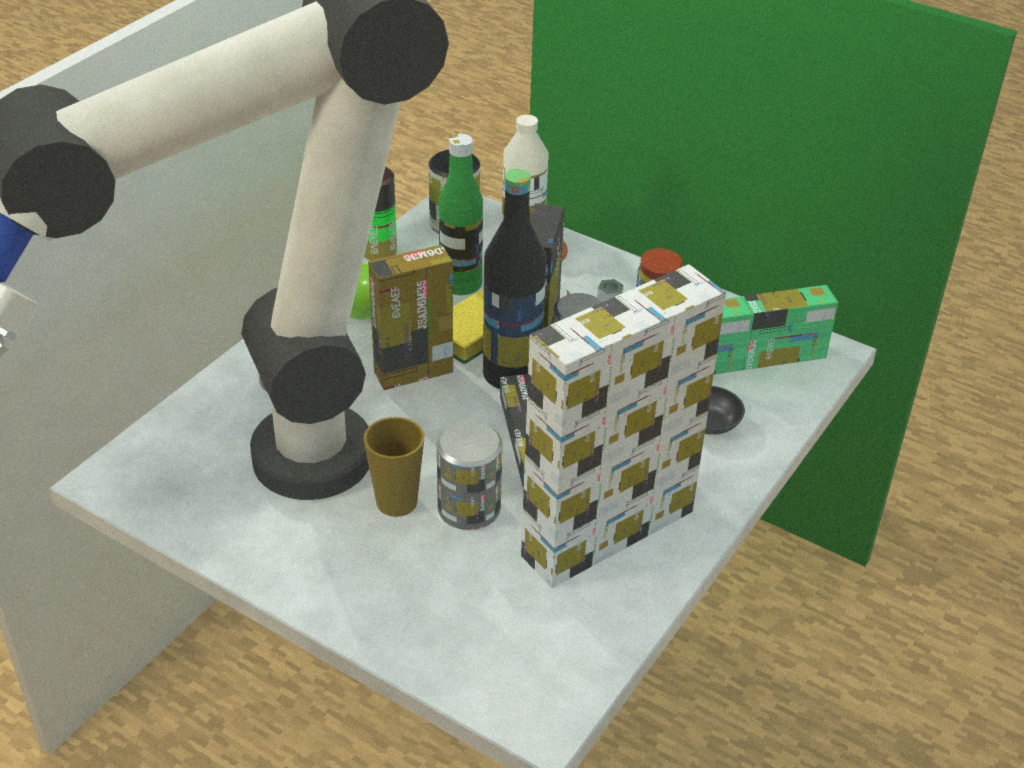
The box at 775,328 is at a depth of 1.8 m.
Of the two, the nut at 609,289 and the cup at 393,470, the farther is the nut.
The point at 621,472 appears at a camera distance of 1.5 m.
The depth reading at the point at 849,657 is 2.4 m.
